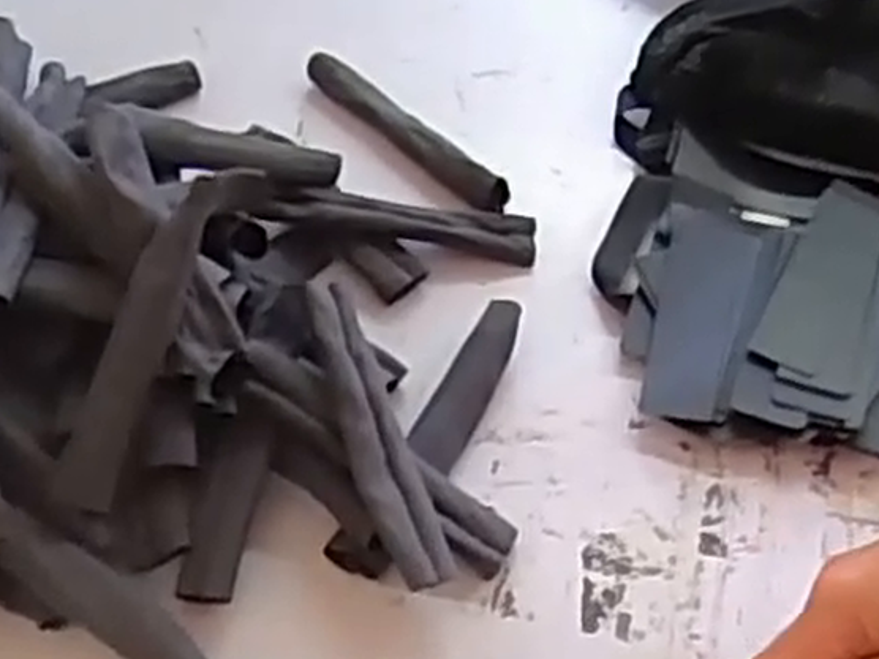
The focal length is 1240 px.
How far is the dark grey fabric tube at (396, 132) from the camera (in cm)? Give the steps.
Edge pixels: (308, 59), (506, 206)
Physical size ≈ 17.6 cm
Apparent size = √((506 − 308)² + (206 − 59)²) = 247 px
Distance from the camera = focal length × physical size / apparent size = 1240 × 17.6 / 247 = 88.4 cm
